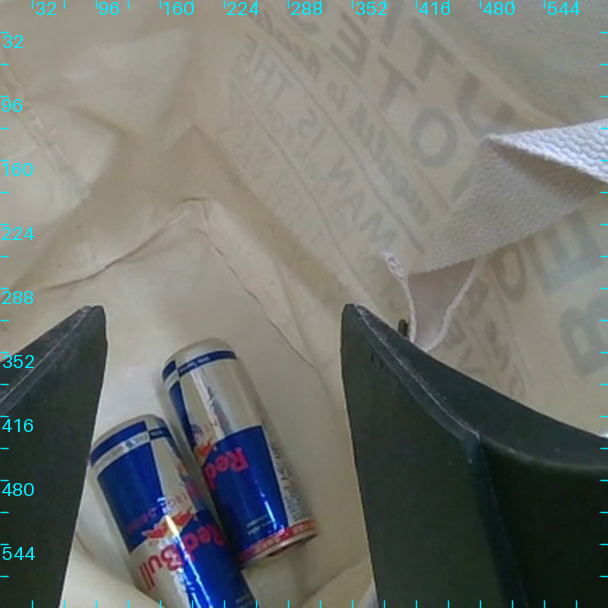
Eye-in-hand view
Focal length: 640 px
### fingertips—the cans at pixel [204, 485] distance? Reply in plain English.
The cans at pixel [204, 485] is 0.278 m away.

